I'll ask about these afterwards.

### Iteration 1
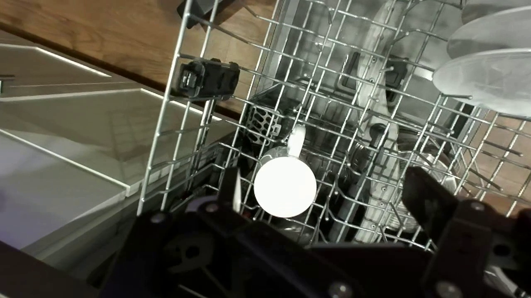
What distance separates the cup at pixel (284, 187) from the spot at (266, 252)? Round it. That's roughly 32 cm.
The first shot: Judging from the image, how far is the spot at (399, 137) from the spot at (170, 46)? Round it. Roughly 95 cm in a straight line.

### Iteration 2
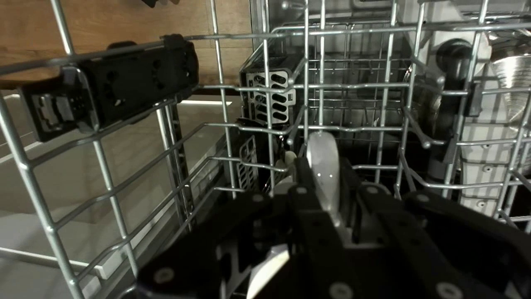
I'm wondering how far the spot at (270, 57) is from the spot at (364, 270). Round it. 55 cm or so.
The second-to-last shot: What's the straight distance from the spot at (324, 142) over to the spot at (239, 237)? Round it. Straight line: 45 cm.
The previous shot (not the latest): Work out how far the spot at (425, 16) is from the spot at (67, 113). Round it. Straight line: 67 cm.
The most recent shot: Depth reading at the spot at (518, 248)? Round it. Estimated at 9 cm.
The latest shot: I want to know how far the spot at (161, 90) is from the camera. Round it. Around 25 cm.
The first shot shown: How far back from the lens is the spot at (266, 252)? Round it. The depth is 9 cm.
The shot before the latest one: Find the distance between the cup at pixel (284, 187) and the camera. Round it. About 40 cm.
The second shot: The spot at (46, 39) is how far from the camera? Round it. Around 105 cm.
